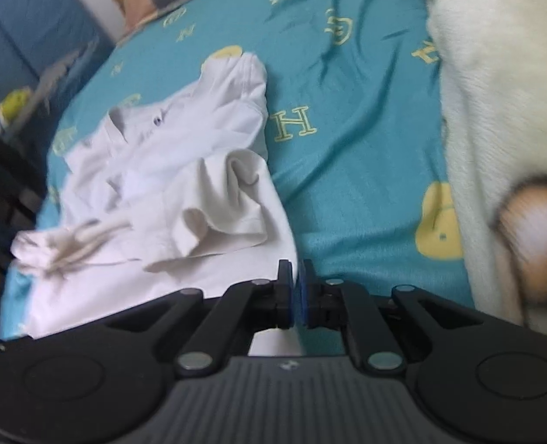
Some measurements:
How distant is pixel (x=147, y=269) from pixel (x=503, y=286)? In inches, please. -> Just about 8 inches.
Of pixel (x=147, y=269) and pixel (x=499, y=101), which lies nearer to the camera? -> It's pixel (x=499, y=101).
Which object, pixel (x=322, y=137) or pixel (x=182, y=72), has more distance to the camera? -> I think pixel (x=182, y=72).
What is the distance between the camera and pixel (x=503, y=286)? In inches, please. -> 4 inches or so.
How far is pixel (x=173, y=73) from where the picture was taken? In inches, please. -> Its depth is about 19 inches.
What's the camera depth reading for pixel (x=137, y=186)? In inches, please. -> Looks like 12 inches.
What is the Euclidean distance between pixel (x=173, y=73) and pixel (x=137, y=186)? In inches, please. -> It comes to 11 inches.
